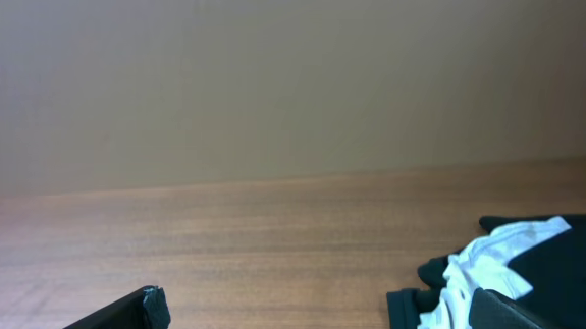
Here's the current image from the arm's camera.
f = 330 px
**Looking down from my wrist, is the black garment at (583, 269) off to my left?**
No

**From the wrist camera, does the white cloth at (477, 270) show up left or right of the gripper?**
Right

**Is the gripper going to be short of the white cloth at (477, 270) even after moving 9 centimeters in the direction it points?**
Yes

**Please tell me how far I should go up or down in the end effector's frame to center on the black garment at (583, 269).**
Down: 13.6 centimeters

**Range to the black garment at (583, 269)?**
31.6 centimeters

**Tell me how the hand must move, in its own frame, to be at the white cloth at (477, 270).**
Right: 16.1 centimeters, down: 15.2 centimeters, forward: 19.9 centimeters

